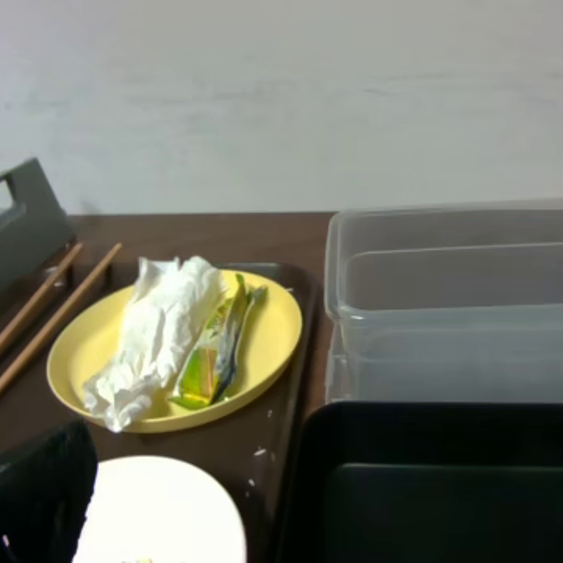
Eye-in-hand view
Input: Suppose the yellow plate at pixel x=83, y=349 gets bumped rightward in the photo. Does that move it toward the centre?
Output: yes
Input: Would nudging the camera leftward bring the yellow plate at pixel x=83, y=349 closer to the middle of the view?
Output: yes
